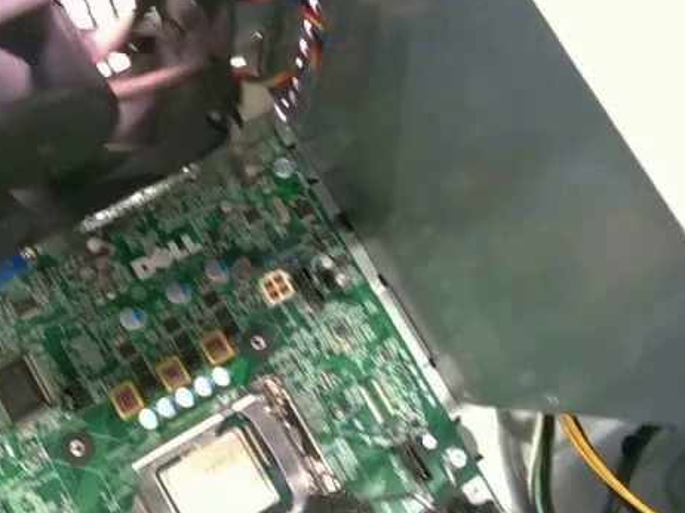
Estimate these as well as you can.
Prompt: From this vantage point, how far off is the metal-framed socket @ column 286, row 445?
a: 213 mm
b: 321 mm
c: 142 mm
d: 483 mm
Response: a: 213 mm

Prompt: From this vantage point, how far off is the green circuit board @ column 48, row 473?
a: 399 mm
b: 198 mm
c: 808 mm
Response: b: 198 mm

Prompt: Report the depth value at the point at column 323, row 365.
a: 125 mm
b: 69 mm
c: 408 mm
d: 225 mm
Response: d: 225 mm

Prompt: Find the depth of the point at column 537, row 374.
a: 357 mm
b: 170 mm
Response: b: 170 mm

Prompt: The point at column 454, row 418 or the point at column 246, row 94, which one's closer?
a: the point at column 454, row 418
b: the point at column 246, row 94
Response: b: the point at column 246, row 94

Prompt: does the point at column 326, row 138 sit closer to the lens than the point at column 682, row 341 does
a: No
b: Yes
Response: a: No

